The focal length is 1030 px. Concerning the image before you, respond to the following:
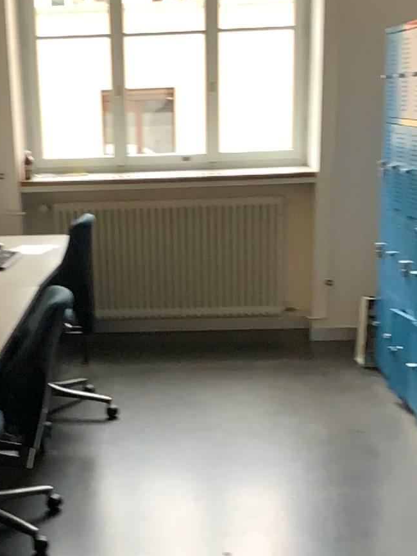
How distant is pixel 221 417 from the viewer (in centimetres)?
480

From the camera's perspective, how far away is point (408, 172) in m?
4.37

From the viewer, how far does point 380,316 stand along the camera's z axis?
16.0ft

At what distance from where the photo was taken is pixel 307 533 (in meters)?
3.51
